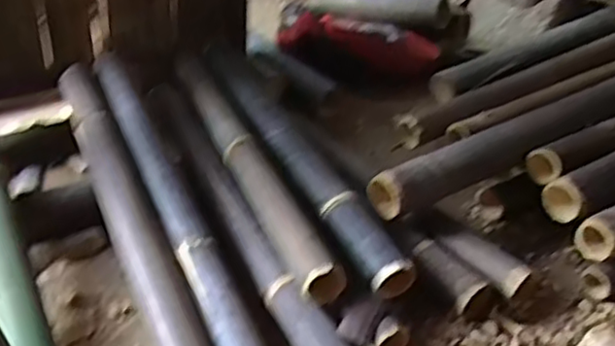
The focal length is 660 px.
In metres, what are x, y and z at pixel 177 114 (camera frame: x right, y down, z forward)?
(-0.224, -0.101, 1.132)

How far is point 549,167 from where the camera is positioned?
100.1 cm

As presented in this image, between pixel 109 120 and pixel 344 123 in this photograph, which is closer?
pixel 109 120

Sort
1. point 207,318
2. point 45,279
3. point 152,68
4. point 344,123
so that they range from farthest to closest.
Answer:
point 344,123
point 152,68
point 45,279
point 207,318

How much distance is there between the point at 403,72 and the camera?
1439mm

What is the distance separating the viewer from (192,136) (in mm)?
1093

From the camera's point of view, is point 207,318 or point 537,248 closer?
point 207,318

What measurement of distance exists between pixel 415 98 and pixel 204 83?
1.501 feet

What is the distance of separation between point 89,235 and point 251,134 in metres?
0.294

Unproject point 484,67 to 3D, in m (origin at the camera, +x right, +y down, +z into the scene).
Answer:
(0.346, -0.207, 1.322)

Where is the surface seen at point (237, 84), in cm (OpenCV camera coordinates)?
(-12.4, -15.7, 116.7)

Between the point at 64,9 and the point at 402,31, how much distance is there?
68.1 centimetres

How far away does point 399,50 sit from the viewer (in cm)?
142.4

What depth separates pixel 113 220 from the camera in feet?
2.945

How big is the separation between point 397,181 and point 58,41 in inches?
26.93

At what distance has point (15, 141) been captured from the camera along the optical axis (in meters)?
1.153

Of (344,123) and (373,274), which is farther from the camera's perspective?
(344,123)

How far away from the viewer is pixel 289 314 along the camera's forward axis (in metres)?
0.836

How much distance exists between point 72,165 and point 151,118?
0.549ft

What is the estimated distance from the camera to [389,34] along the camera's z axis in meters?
1.410

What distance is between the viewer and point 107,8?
1.209m

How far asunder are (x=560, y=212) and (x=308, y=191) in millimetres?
363

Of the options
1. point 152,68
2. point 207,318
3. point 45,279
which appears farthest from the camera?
point 152,68
